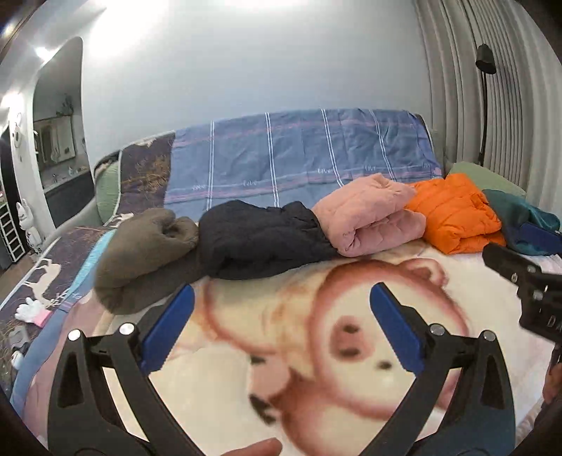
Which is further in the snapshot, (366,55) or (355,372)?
(366,55)

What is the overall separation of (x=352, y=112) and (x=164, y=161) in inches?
44.38

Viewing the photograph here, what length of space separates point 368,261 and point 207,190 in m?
0.84

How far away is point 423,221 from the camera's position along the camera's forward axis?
0.41 m

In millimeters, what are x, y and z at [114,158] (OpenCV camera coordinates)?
(-1139, -442, 1102)

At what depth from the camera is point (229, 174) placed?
1051mm

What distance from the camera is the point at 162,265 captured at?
0.36m

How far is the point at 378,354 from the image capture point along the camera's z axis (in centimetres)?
22.2

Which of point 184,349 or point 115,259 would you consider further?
point 115,259

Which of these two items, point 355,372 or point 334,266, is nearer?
point 355,372

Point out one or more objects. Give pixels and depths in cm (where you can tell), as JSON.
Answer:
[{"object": "blue plaid sheet", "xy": [302, 158], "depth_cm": 106.3}, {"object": "teal garment", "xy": [504, 209]}, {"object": "brown fleece", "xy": [141, 253], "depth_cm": 33.3}, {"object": "black puffer jacket", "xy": [260, 242], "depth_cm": 35.9}, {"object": "pig-print blanket", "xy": [316, 351], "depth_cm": 24.7}]

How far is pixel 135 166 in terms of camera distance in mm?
1087

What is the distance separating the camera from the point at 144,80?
1048mm

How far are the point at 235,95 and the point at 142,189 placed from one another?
31.95 inches

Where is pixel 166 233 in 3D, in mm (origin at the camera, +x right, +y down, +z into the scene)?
(-240, 20, 407)

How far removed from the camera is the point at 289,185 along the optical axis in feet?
3.35

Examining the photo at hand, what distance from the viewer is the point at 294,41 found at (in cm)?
102.6

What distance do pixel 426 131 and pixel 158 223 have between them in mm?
1484
